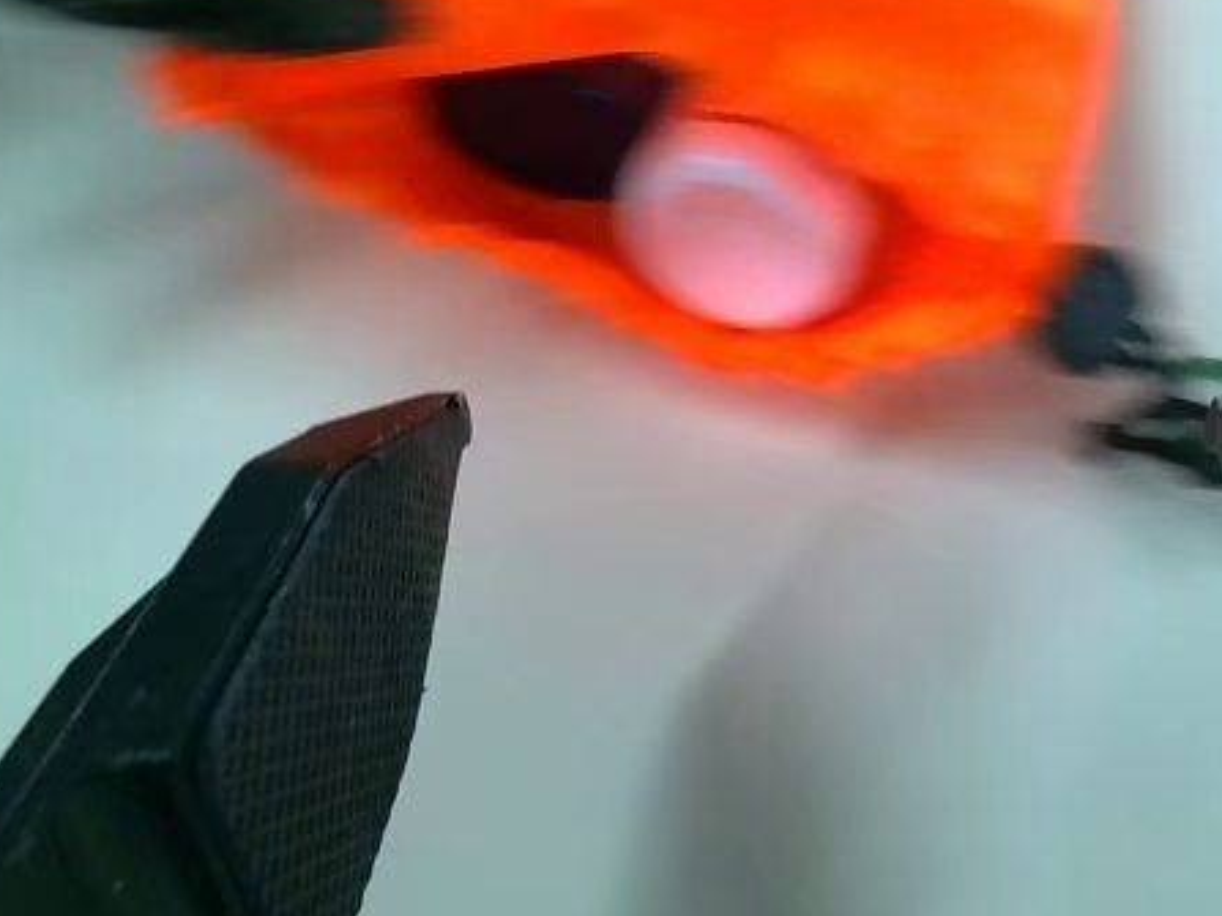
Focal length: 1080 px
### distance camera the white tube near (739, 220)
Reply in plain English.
Its depth is about 147 millimeters.

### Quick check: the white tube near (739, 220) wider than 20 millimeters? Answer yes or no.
yes

